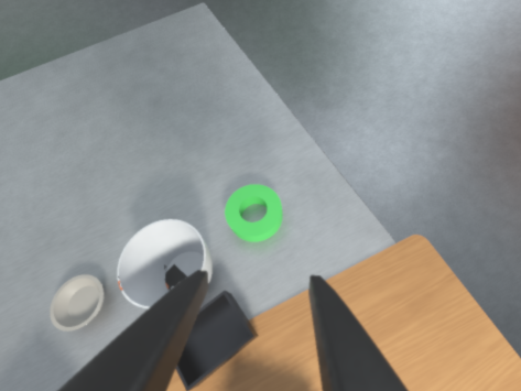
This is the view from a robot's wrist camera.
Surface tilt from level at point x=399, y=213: 0 degrees
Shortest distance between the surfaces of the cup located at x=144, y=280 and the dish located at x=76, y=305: 52 millimeters
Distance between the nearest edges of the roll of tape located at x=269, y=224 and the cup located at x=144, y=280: 33 millimeters
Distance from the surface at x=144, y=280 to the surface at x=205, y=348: 89 millimeters
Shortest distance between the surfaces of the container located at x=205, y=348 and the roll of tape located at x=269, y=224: 59 millimeters
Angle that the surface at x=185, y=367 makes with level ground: 88 degrees
